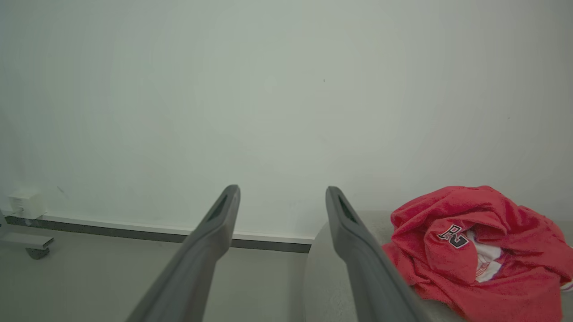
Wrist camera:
How much farther from the camera is the spot at pixel (45, 198) than the spot at pixel (116, 14)? No need to be exact.
Answer:
9 inches
Depth of the spot at pixel (413, 222) from the viewer? No need to be exact.
Answer:
12 inches
Need depth of the spot at pixel (255, 208) from the camera. No need to be exact.
Answer:
30 inches
So how far away from us is the spot at pixel (279, 12) in this picture? No need to be exact.
Answer:
21 inches
What distance is the spot at pixel (151, 267) from the camera at? No need to be exact.
Answer:
28 inches
Say the depth of the spot at pixel (269, 251). No need to be exact.
Answer:
32 inches
How far apart are the spot at pixel (116, 14) and the spot at pixel (413, 222) in real space, point to point? No need to be exact.
Answer:
32 inches
Measure how far the spot at pixel (269, 251) and the spot at pixel (45, 198) are from each other. No need to be exact.
Answer:
33 inches
